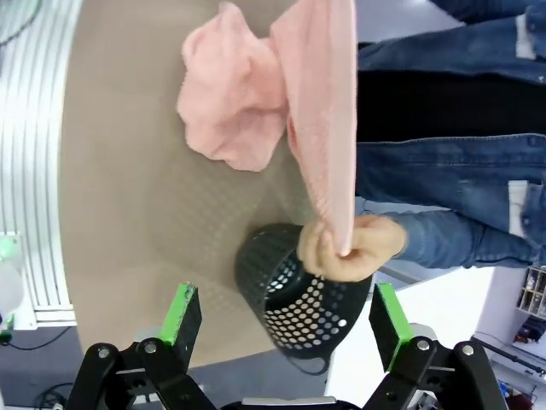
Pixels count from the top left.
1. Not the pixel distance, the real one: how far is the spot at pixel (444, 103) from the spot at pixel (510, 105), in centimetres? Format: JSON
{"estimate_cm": 12.6}
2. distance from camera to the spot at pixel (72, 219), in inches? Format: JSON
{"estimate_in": 19.0}
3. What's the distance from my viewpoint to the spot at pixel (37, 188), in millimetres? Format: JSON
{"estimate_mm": 551}
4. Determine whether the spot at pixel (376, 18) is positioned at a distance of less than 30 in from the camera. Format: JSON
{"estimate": false}
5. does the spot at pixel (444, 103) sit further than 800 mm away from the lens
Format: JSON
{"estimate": false}
